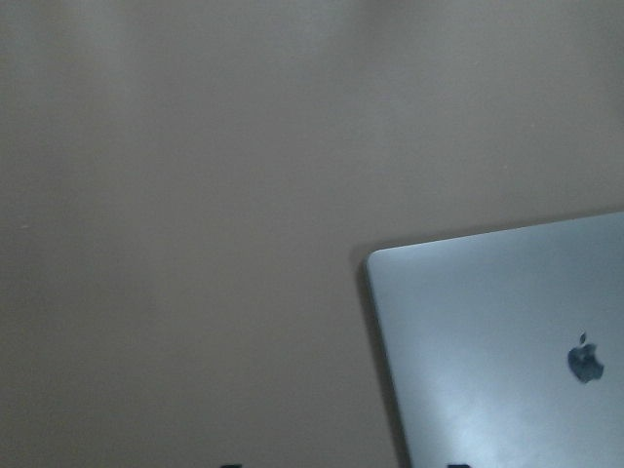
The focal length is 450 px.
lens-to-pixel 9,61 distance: 12.0 inches.
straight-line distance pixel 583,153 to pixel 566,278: 4.6 inches.
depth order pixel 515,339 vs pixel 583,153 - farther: Pixel 583,153.
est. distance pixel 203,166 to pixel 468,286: 8.4 inches.
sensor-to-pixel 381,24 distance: 14.6 inches.
